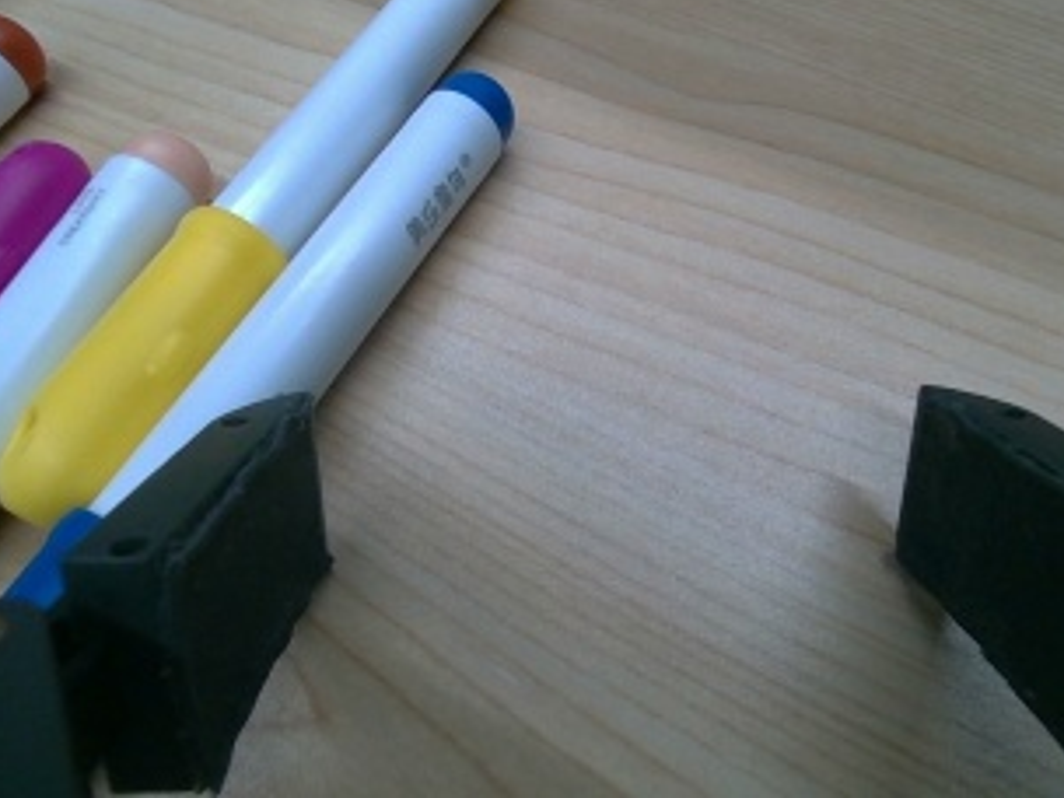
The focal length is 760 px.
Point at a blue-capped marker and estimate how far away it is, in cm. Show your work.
Position in the image: (295, 341)
Edge pixels: (241, 325), (321, 393)
Apparent size = √((321 − 241)² + (393 − 325)²) = 105 px
Actual size ≈ 1.4 cm
Distance from the camera = focal length × actual size ÷ apparent size = 760 × 1.4 ÷ 105 = 10.1 cm
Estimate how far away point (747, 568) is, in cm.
10.1
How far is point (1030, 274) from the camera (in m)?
0.124
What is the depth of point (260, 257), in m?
0.108
